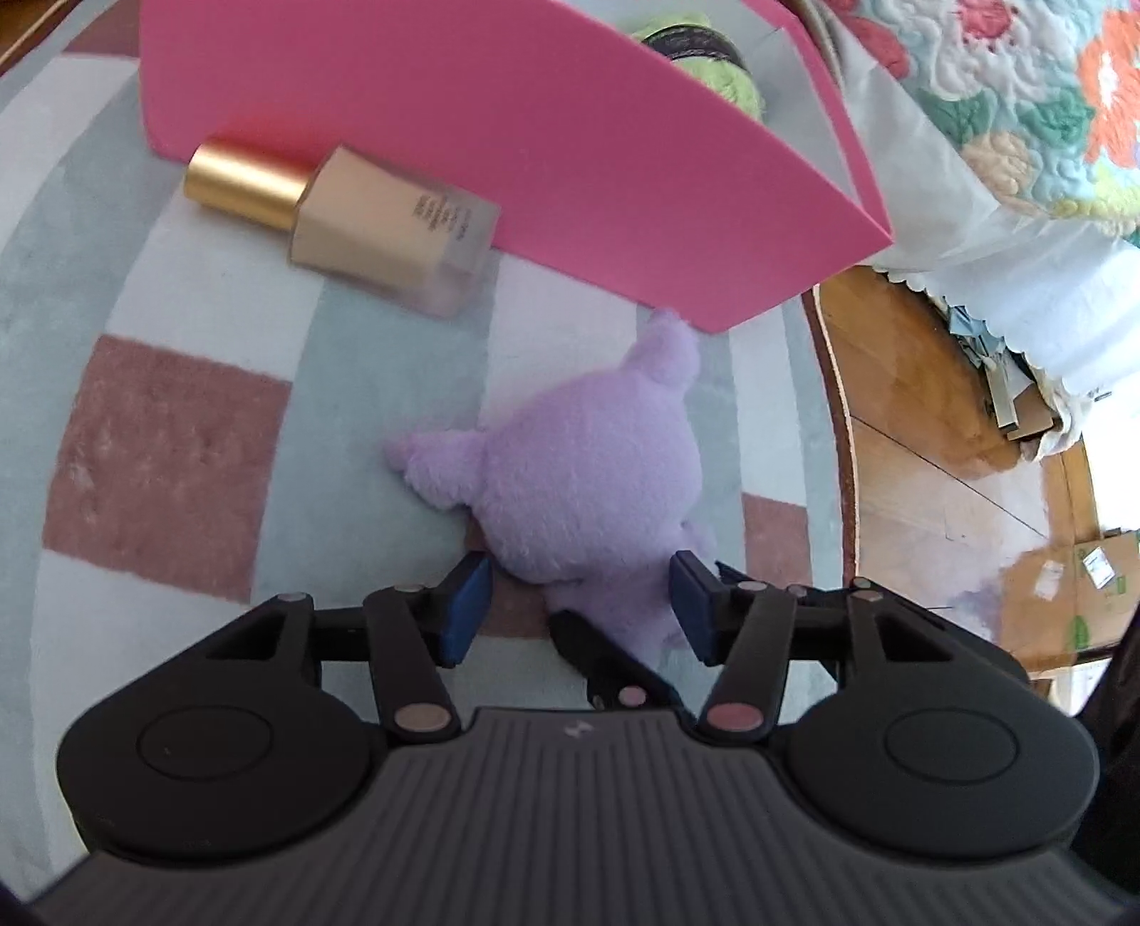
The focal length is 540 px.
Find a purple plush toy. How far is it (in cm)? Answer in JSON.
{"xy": [585, 485], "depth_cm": 15.2}
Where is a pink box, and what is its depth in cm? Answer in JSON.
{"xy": [571, 179], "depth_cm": 16.5}
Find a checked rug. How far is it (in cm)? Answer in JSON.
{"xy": [164, 464], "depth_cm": 11.9}
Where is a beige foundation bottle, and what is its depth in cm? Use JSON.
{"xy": [385, 229], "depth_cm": 14.7}
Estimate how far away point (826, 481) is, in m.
0.29
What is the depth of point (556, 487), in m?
0.15
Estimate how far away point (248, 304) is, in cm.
14.5
